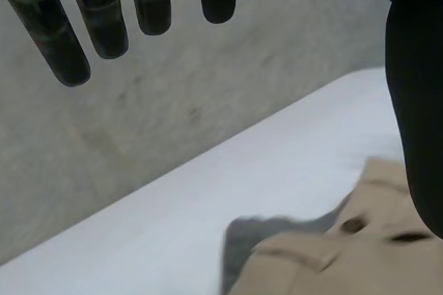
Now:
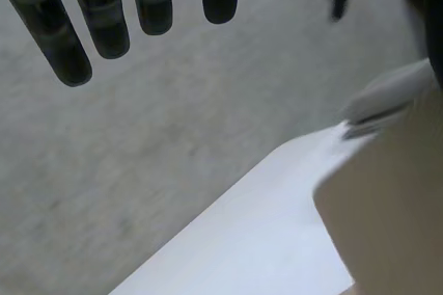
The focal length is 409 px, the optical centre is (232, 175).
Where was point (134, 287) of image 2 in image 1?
[196, 169]
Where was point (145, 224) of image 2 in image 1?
[212, 118]
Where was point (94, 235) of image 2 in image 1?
[167, 116]
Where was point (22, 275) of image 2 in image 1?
[102, 136]
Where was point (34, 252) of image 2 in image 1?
[115, 119]
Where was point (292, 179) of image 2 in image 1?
[360, 104]
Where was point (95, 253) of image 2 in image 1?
[165, 133]
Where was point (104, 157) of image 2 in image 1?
[188, 45]
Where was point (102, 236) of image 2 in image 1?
[173, 118]
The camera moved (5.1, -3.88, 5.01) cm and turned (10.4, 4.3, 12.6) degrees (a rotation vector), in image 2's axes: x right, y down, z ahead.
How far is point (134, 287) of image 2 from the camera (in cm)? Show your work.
Same point in image 1: (196, 169)
Lens distortion: small
Corrected for the turn = (196, 169) rotated by (-10.4, -4.3, -12.6) degrees = (172, 255)
Shift in x = 172 - 134 = 38 px
Pixels from centre = 172 - 232 = -60 px
Depth = (focal length * move right - pixels from centre * move ahead) / shift = (409 * 5.1 - (-60) * 5.01) / 38 = (2085.9 - (-300.6)) / 38 = 2386.5 / 38 = 62.8 cm
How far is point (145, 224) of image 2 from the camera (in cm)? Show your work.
Same point in image 1: (212, 118)
Lens distortion: small
Corrected for the turn = (212, 118) rotated by (-10.4, -4.3, -12.6) degrees = (178, 201)
Shift in x = 178 - 145 = 33 px
Pixels from centre = 178 - 232 = -54 px
Depth = (focal length * move right - pixels from centre * move ahead) / shift = (409 * 5.1 - (-54) * 5.01) / 33 = (2085.9 - (-270.54)) / 33 = 2356.44 / 33 = 71.4 cm
